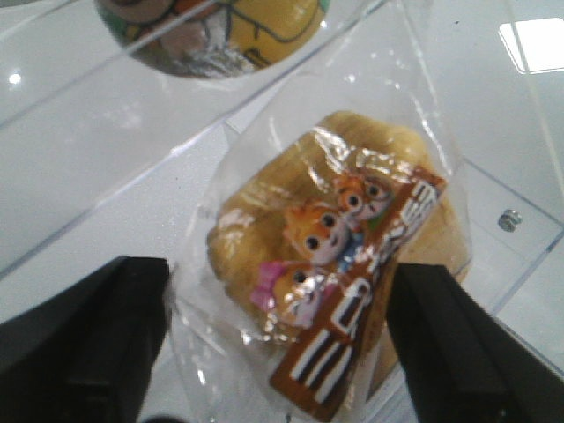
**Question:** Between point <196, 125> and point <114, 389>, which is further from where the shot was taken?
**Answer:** Point <196, 125>.

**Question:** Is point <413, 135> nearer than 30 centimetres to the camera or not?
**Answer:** Yes.

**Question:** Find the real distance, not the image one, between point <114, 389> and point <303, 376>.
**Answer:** Approx. 4.3 centimetres.

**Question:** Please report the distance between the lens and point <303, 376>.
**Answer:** Approx. 9.8 centimetres.

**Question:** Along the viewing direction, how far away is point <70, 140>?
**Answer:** Approx. 36.5 centimetres.

